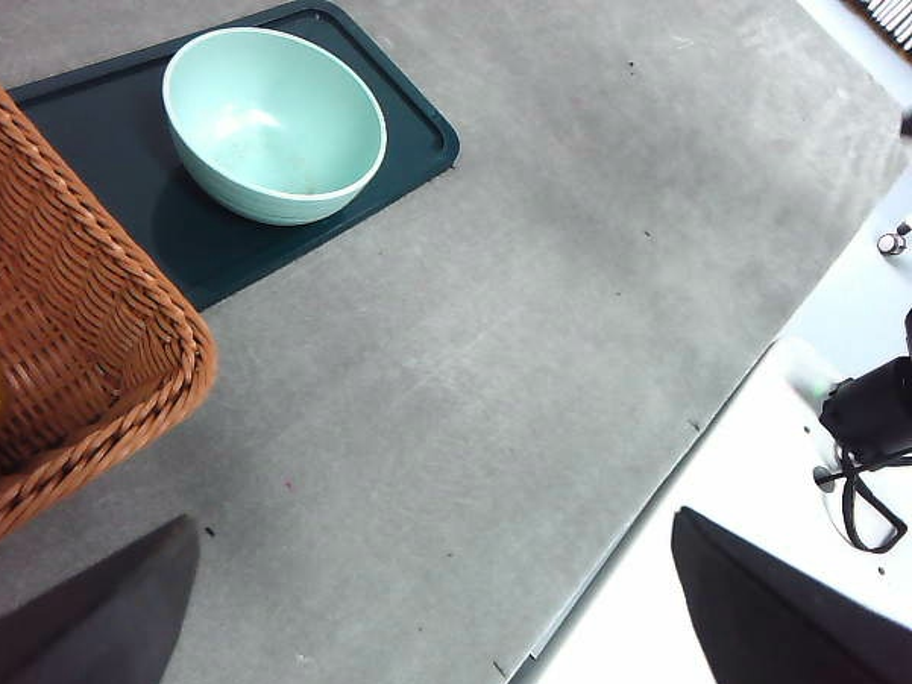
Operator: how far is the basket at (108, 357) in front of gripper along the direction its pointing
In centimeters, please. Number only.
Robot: 20.2
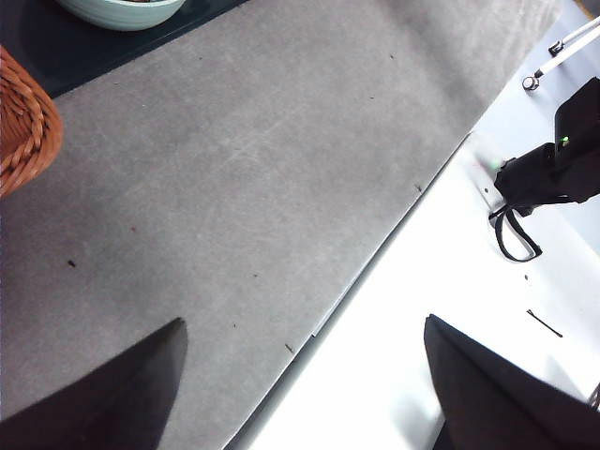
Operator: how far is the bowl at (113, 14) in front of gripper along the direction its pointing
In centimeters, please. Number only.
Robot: 21.8
